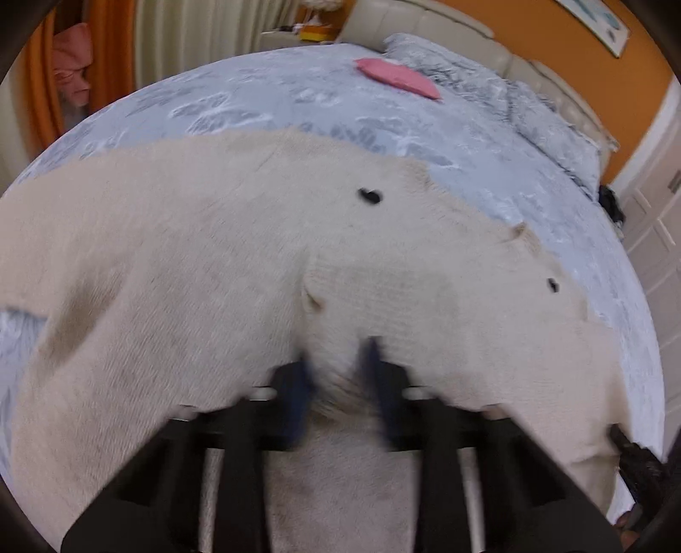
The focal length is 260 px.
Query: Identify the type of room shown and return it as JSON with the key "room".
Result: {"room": "bedroom"}
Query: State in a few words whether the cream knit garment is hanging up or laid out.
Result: laid out
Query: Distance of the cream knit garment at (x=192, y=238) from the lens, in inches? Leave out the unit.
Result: 5.6
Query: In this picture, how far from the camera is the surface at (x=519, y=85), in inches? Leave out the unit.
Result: 30.5
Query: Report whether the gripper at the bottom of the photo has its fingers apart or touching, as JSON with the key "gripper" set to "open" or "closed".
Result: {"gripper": "open"}
